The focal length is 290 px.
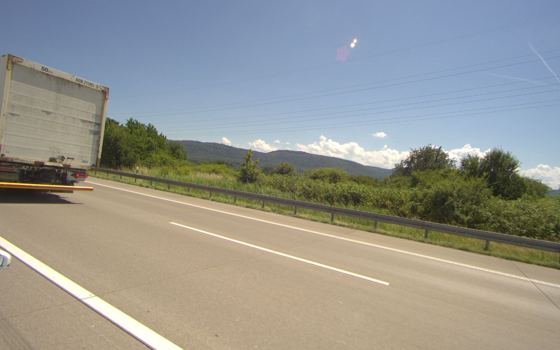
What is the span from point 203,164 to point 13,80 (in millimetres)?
47738

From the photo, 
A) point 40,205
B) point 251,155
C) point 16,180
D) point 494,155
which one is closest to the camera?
point 16,180

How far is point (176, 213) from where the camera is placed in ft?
33.1

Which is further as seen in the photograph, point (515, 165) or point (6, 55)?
point (515, 165)

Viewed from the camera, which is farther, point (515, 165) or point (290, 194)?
point (515, 165)

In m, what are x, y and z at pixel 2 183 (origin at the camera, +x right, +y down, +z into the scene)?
(-7.34, 0.00, 7.59)

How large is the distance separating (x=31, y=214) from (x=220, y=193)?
10.5 metres

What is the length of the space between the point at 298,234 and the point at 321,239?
725 millimetres

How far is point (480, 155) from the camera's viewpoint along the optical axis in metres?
30.9

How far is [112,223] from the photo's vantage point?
7.11 meters

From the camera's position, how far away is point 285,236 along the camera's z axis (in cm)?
835

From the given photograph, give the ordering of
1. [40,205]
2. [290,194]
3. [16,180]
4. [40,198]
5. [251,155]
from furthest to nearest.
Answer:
1. [251,155]
2. [290,194]
3. [40,198]
4. [40,205]
5. [16,180]

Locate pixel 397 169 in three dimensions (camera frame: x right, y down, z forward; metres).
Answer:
(25.25, -2.85, 62.77)

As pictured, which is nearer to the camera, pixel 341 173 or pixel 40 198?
pixel 40 198

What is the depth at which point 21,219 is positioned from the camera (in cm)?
622

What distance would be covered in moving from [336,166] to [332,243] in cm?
2576

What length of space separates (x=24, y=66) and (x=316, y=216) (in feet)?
40.0

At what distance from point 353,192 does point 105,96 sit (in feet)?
53.8

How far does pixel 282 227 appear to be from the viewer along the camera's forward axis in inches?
397

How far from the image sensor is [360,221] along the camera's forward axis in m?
15.6

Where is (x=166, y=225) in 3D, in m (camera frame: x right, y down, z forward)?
(-3.12, 1.10, 7.80)

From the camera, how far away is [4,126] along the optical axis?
728 centimetres

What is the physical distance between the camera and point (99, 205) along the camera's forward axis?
9.50 metres
